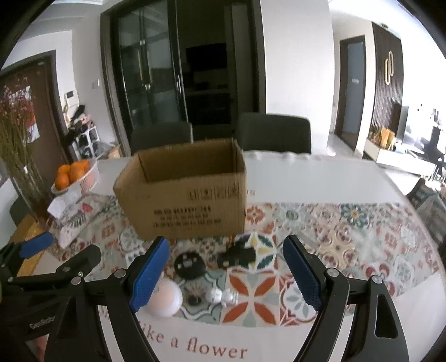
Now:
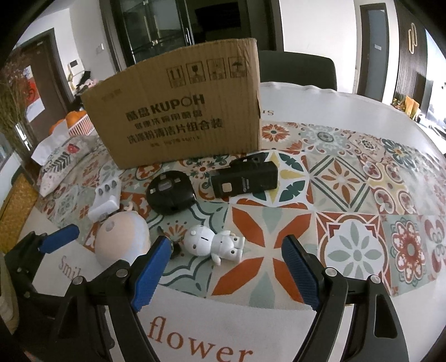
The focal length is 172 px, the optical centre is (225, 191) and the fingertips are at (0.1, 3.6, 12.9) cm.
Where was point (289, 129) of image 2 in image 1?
[266, 210]
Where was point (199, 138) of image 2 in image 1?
[205, 227]
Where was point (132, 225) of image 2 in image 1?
[172, 290]
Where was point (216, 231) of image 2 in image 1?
[221, 289]
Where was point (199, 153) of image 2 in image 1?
[203, 235]
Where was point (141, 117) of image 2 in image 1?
[165, 214]
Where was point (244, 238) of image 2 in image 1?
[238, 292]
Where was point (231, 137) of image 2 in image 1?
[226, 227]
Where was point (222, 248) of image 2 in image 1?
[227, 298]
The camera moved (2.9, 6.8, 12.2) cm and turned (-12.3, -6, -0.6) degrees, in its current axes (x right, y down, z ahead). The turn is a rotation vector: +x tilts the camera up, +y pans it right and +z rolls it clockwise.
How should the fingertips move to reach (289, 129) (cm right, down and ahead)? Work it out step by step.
Same point in image 1: (266, 210)
Lens distortion: too large to triangulate
Estimated depth ≈ 26.6 cm
Right of the camera ≈ 10.9 cm
Down from the camera ≈ -10.6 cm
From the fingertips = (right, down, depth) - fingertips = (10.9, -10.6, 26.6) - (0.1, 3.6, 12.9) = (10.8, -14.2, 13.7) cm
If I closed now, would that point be between the fingertips? no
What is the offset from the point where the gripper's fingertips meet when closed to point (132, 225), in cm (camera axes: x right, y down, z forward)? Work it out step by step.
Same point in image 1: (172, 290)
Lens distortion: large, but it has little effect on this depth
Without the rotation = (172, 290) rotated by (12.3, 6, 0.6) degrees = (194, 243)
Shift in x = 194 - 132 = 62 px
Pixels from centre = 194 - 225 = -31 px
Depth = (focal length × move right - pixels from centre × move ahead) / shift = (172 × 2.9 - (-31) × 12.2) / 62 = (498.8 - (-378.2)) / 62 = 877 / 62 = 14.1 cm
Right of the camera ≈ -8.6 cm
Down from the camera ≈ 3.2 cm
From the fingertips = (right, down, depth) - fingertips = (-8.6, 3.2, 14.1) - (0.1, 3.6, 12.9) = (-8.7, -0.4, 1.2) cm
If I closed now, would that point be between the fingertips? no
